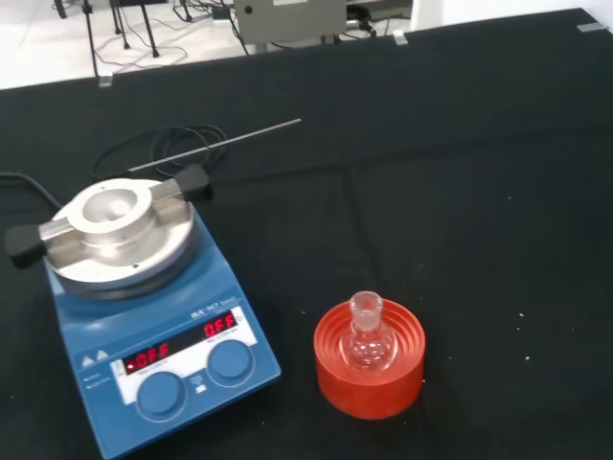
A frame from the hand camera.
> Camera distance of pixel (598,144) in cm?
75.2 cm
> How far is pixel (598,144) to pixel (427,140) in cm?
21.2 cm
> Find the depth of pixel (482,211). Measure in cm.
67.6 cm
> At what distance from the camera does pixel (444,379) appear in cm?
52.2 cm
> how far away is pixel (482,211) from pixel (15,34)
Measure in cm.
286.5 cm
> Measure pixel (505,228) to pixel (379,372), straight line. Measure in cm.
25.5 cm
